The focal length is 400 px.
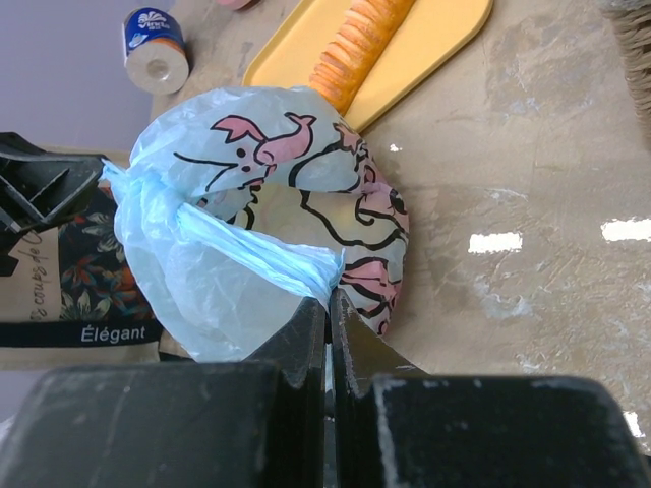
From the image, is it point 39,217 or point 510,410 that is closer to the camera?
point 510,410

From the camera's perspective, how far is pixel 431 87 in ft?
1.142

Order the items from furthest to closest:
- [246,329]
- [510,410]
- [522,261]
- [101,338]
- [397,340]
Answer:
[101,338], [397,340], [522,261], [246,329], [510,410]

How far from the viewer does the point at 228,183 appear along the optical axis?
24.2 centimetres

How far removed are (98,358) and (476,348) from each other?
52.6 cm

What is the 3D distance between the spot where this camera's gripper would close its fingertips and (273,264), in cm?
2.5

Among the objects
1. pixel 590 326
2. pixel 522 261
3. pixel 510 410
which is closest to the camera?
pixel 510 410

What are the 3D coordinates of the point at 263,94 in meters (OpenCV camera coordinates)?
(-0.046, -0.104, 0.266)

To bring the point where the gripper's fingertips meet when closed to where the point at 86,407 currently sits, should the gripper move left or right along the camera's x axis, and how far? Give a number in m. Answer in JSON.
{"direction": "left", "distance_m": 0.018}

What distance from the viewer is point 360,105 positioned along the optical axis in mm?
401

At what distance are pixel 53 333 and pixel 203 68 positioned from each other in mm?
472

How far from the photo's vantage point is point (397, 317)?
34.0 cm

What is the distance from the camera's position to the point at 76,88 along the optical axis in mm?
766

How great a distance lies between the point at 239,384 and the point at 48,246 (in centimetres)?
60.9

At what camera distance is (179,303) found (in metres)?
0.217

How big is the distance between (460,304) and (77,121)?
80.2 centimetres

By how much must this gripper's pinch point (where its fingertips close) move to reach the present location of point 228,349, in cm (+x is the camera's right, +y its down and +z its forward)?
(-5.6, 3.6, 6.9)

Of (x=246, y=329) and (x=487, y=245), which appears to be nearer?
(x=246, y=329)

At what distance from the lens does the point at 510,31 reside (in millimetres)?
305

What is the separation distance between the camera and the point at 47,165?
0.373 metres

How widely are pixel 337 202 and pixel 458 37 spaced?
182mm

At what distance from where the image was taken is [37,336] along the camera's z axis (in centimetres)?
50.1

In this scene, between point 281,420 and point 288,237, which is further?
point 288,237

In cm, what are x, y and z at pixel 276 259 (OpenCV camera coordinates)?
(-2.2, 0.4, 15.3)

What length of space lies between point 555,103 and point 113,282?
0.573m

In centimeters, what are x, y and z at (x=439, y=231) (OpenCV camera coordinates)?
(8.6, -1.5, 32.3)

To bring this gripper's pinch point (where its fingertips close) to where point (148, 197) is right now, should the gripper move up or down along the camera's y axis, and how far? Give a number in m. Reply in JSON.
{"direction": "up", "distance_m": 0.048}
